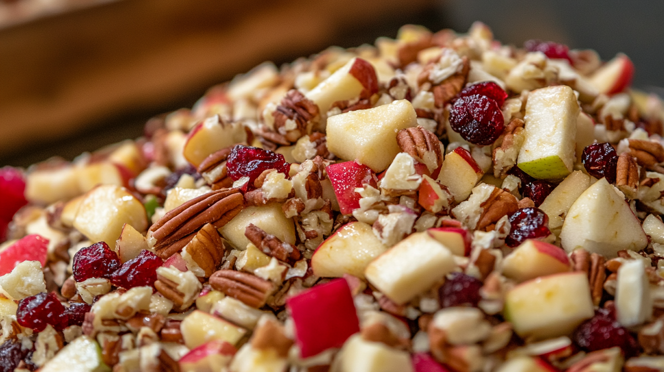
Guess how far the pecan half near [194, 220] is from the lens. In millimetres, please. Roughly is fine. ~167 mm
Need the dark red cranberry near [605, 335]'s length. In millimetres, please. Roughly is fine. ~12 mm
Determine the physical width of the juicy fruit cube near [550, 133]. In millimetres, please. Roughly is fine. ~11 mm
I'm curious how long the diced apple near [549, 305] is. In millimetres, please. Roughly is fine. ~16 mm
